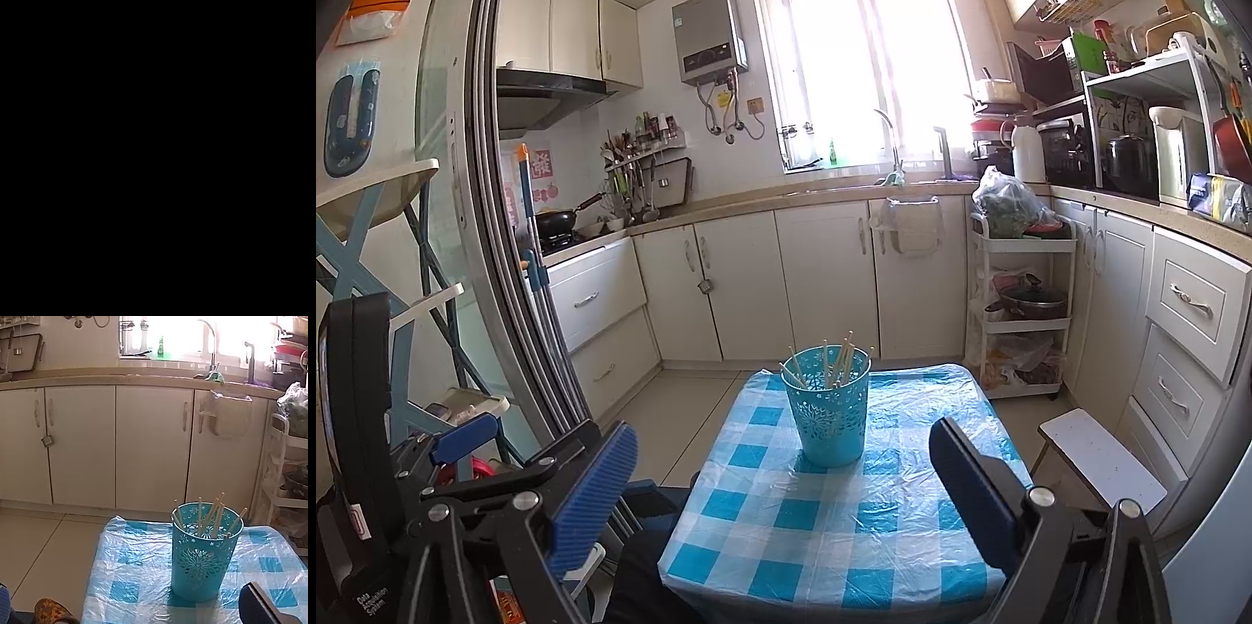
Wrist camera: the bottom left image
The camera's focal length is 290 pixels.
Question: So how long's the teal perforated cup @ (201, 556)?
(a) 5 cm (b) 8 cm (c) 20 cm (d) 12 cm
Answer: c

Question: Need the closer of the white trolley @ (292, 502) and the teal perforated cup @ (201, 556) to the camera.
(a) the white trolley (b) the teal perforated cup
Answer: b

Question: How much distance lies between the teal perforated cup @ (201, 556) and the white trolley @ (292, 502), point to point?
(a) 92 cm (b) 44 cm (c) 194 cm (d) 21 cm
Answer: a

